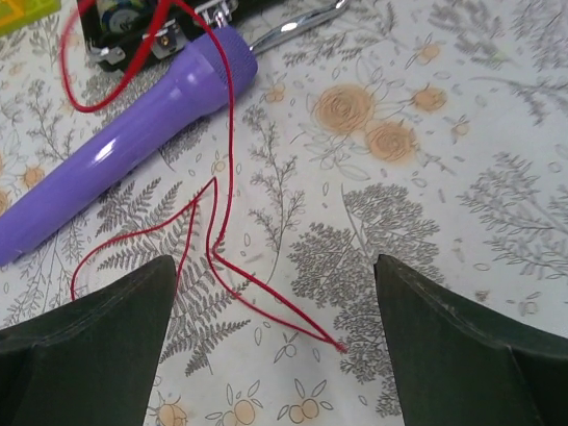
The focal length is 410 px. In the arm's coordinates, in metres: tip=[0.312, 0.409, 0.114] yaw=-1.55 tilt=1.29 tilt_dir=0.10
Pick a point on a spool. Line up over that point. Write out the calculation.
Spool: pixel (122, 7)
Where the gripper would land: (315, 310)
Error right in the picture ≈ -0.132 m
Error up in the picture ≈ 0.221 m
Picture right, in the arm's axes = (cos(yaw), sin(yaw)) = (cos(-1.55), sin(-1.55)) = (0.021, -1.000)
Picture up, in the arm's axes = (-sin(yaw), cos(yaw)) = (1.000, 0.021)
Move = error right * picture right + error up * picture up = -0.132 * (0.021, -1.000) + 0.221 * (1.000, 0.021) = (0.218, 0.137) m
Target = tip + move = (0.312, 0.409) + (0.218, 0.137) = (0.530, 0.546) m
Length of the move = sqrt(0.218^2 + 0.137^2) = 0.257 m
Lined up before moving (within 0.02 m)? 0.257 >= 0.02, so no
